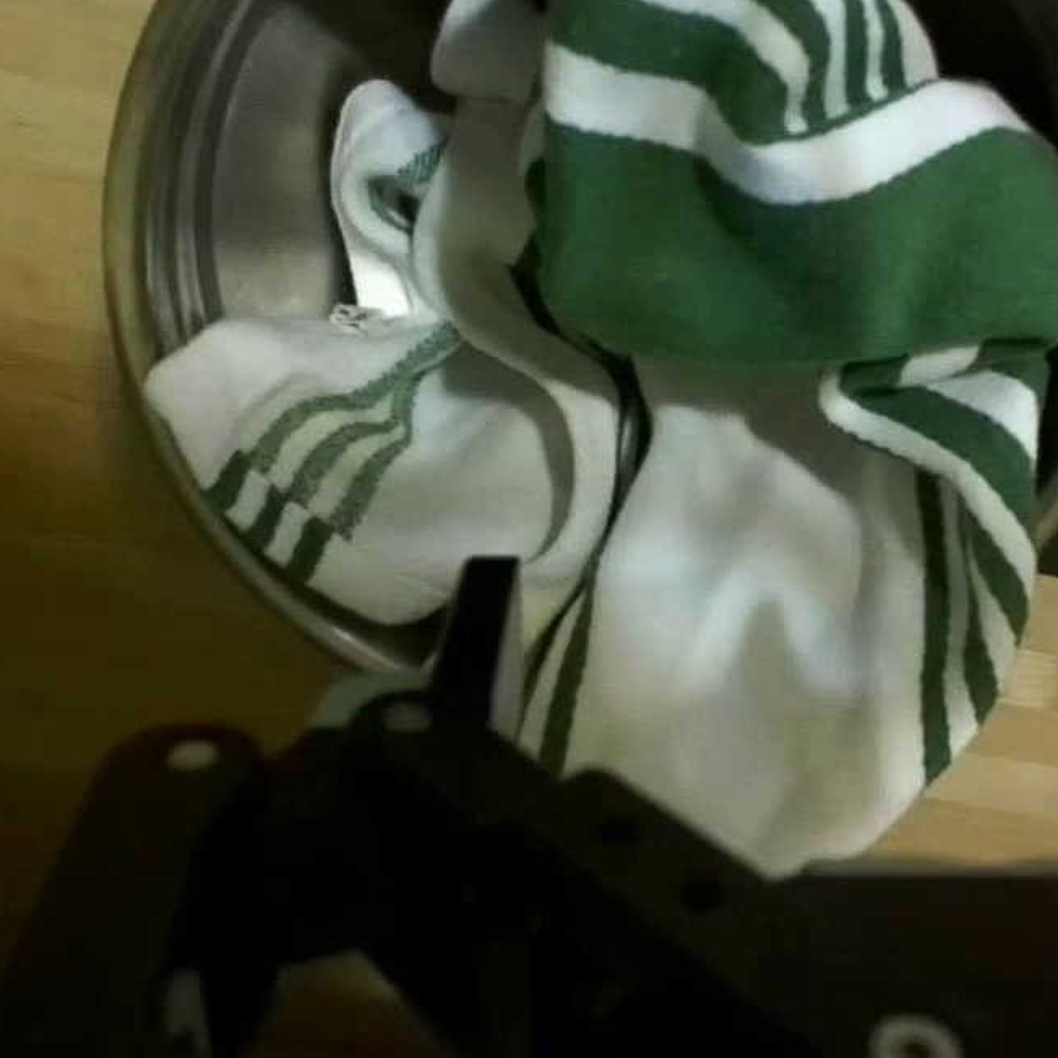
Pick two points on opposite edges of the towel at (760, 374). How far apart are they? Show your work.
Actual size ≈ 19.9 cm
Edges: (364, 86), (1032, 571)
Size in the image = √((1032 - 364)² + (571 - 86)²) = 825 px
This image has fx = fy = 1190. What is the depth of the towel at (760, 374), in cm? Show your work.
Depth = focal length × actual size / size in the image = 1190 × 19.9 / 825 = 28.7 cm
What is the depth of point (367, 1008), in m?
0.478
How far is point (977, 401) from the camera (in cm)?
25.1
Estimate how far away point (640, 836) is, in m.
0.090
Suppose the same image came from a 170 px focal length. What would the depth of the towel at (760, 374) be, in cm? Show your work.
Depth = focal length × actual size / size in the image = 170 × 19.9 / 825 = 4.1 cm
